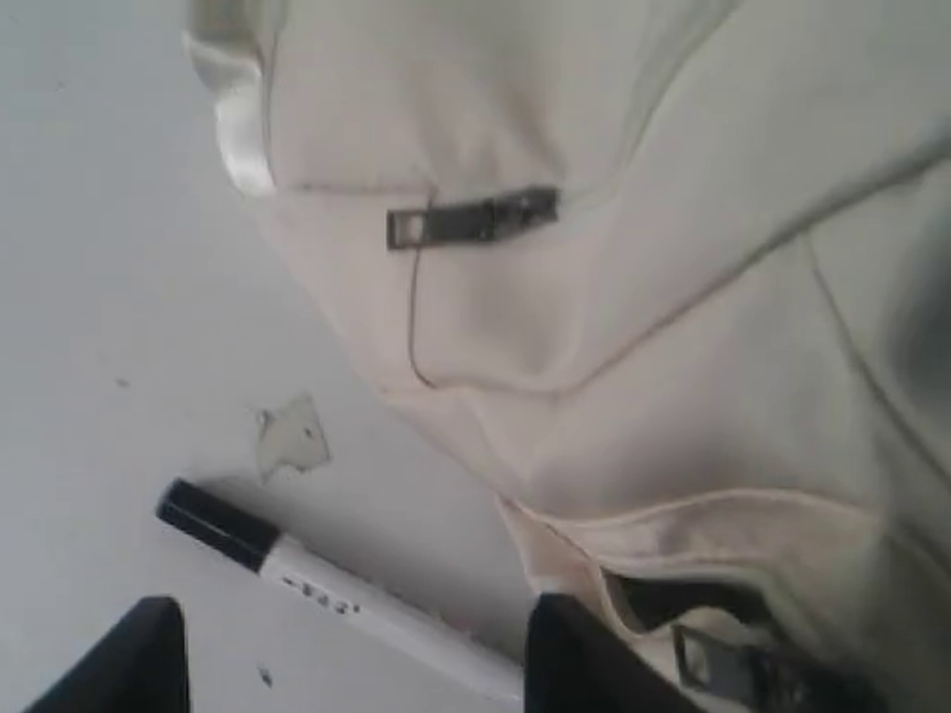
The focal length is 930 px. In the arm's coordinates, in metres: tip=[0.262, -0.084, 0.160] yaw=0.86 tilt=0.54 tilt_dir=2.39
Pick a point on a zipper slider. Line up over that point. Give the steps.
Zipper slider: at (489, 219)
Where the gripper would land: (334, 623)
Offset right in the image: about 0.033 m
Offset up in the image: about 0.092 m
Image right, in the arm's axes = (cos(yaw), sin(yaw)) = (cos(0.86), sin(0.86)) = (0.652, 0.758)
Image up, in the arm's axes = (-sin(yaw), cos(yaw)) = (-0.758, 0.652)
Move = offset right * image right + offset up * image up = 0.033 * (0.652, 0.758) + 0.092 * (-0.758, 0.652) = (-0.048, 0.085) m
Goal = tip + move = (0.262, -0.084) + (-0.048, 0.085) = (0.214, 0.001) m
Length of the move = sqrt((-0.048)^2 + 0.085^2) = 0.098 m
Already lined up (within 0.02 m)? 0.098 >= 0.02, so no
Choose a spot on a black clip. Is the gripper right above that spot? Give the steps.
Black clip: at (769, 683)
Where the gripper would land: (334, 623)
Offset right in the image: about 0.061 m
Offset up in the image: about -0.004 m
Image right, in the arm's axes = (cos(yaw), sin(yaw)) = (cos(0.86), sin(0.86)) = (0.652, 0.758)
Image up, in the arm's axes = (-sin(yaw), cos(yaw)) = (-0.758, 0.652)
Move = offset right * image right + offset up * image up = 0.061 * (0.652, 0.758) + (-0.004) * (-0.758, 0.652) = (0.043, 0.044) m
Goal = tip + move = (0.262, -0.084) + (0.043, 0.044) = (0.305, -0.040) m
Length of the move = sqrt(0.043^2 + 0.044^2) = 0.062 m
Lined up (within 0.02 m)? 0.062 >= 0.02, so no
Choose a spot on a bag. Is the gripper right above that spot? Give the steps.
Bag: at (630, 242)
Where the gripper would land: (334, 623)
Offset right in the image: about 0.045 m
Offset up in the image: about 0.065 m
Image right, in the arm's axes = (cos(yaw), sin(yaw)) = (cos(0.86), sin(0.86)) = (0.652, 0.758)
Image up, in the arm's axes = (-sin(yaw), cos(yaw)) = (-0.758, 0.652)
Move = offset right * image right + offset up * image up = 0.045 * (0.652, 0.758) + 0.065 * (-0.758, 0.652) = (-0.020, 0.076) m
Goal = tip + move = (0.262, -0.084) + (-0.020, 0.076) = (0.242, -0.008) m
Length of the move = sqrt((-0.020)^2 + 0.076^2) = 0.079 m
Lined up (within 0.02 m)? 0.079 >= 0.02, so no
